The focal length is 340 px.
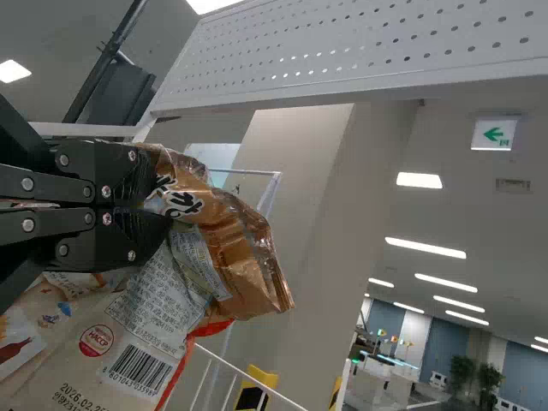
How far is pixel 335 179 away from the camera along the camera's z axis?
1.583m

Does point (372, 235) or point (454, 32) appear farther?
point (372, 235)

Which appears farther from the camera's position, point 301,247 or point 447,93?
point 301,247

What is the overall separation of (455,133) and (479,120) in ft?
0.814

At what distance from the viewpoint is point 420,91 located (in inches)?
10.54

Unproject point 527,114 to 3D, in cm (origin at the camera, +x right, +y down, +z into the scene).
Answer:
(152.9, -54.7, 204.3)

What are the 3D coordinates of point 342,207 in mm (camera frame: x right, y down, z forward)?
(312, 20, 1647)

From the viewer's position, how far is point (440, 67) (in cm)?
26.0

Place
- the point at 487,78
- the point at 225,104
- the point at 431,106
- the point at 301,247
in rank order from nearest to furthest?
1. the point at 487,78
2. the point at 225,104
3. the point at 301,247
4. the point at 431,106

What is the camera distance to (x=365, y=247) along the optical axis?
74.52 inches

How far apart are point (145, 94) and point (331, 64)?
5.101 ft

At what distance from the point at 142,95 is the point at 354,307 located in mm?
1581

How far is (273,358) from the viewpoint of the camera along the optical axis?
133.9 cm

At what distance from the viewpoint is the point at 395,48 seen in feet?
0.968

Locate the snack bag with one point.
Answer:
(137, 334)

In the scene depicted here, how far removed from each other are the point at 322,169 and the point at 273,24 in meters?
1.176

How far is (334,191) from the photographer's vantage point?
1585 mm

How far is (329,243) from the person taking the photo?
1591 mm
